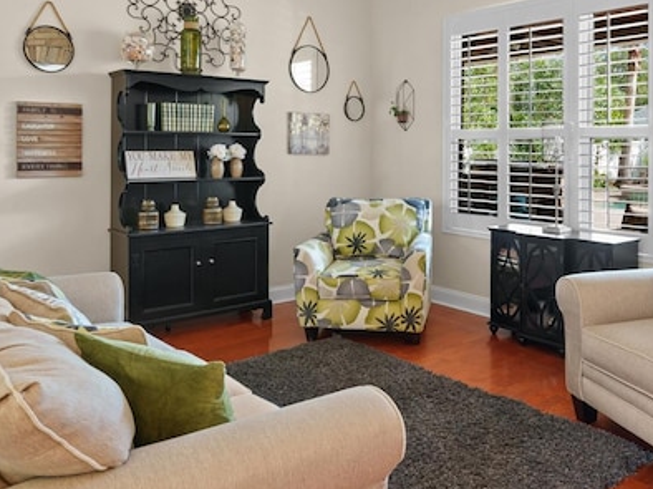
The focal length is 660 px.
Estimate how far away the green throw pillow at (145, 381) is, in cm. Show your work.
Edge pixels: (74, 340), (226, 373)
Actual size ≈ 34.4 cm
Size in the image = sqrt((226 - 74)^2 + (373 - 340)^2) = 156 px
Depth = focal length * actual size / size in the image = 660 * 34.4 / 156 = 145.5 cm
